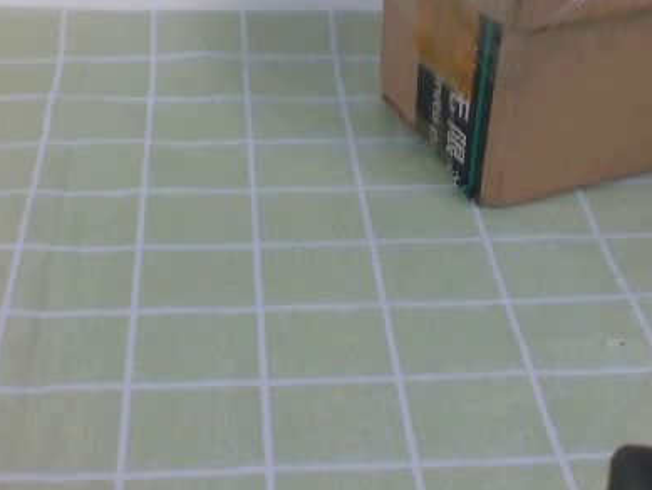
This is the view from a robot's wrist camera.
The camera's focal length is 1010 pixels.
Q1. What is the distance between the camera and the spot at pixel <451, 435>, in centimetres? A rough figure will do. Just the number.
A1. 35

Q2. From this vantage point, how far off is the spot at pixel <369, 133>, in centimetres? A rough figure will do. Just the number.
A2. 50

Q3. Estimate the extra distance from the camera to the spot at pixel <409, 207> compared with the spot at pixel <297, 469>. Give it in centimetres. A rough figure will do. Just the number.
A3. 12

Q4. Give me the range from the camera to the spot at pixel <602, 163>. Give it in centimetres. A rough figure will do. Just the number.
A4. 46

